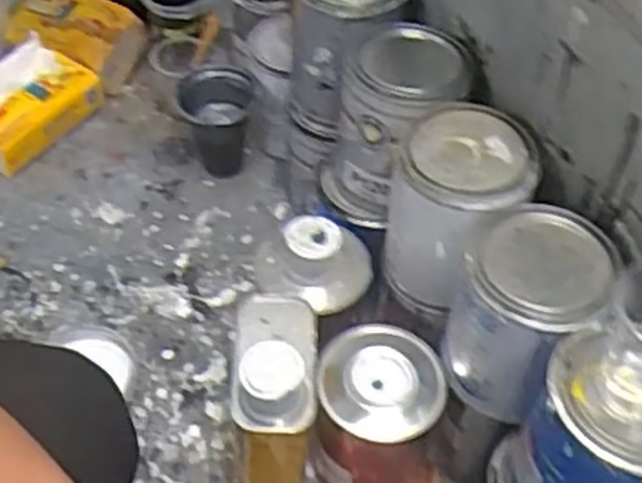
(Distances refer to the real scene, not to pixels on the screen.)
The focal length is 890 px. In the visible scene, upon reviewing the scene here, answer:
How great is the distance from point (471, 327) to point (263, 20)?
20.99 inches

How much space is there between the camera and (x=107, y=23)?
1130 mm

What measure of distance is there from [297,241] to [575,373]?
0.269 m

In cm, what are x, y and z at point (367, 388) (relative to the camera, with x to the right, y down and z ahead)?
(3.7, 11.6, 70.1)

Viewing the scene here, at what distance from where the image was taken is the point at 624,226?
64.1cm

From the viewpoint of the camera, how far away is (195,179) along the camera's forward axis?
1052 mm

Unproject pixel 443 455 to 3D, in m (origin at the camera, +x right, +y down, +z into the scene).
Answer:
(0.110, 0.193, 0.803)

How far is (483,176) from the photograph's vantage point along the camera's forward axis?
682 mm

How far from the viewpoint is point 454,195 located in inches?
26.21

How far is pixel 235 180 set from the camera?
3.433ft

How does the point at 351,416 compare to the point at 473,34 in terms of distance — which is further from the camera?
the point at 473,34

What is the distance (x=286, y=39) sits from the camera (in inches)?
39.60

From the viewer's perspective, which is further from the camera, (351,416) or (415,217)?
(415,217)

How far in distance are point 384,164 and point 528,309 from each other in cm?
23.2

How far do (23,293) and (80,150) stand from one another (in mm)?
217

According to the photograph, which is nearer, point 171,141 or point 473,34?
point 473,34

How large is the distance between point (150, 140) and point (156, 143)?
10 mm

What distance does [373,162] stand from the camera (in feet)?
2.581

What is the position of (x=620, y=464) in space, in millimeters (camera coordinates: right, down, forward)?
(177, 132, 531)

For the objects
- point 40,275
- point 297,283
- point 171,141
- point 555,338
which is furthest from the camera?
point 171,141

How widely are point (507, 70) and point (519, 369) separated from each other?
25.1 cm

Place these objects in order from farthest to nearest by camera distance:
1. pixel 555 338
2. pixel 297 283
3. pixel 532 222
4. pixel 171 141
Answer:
pixel 171 141, pixel 297 283, pixel 532 222, pixel 555 338

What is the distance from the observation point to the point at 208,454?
0.816 meters
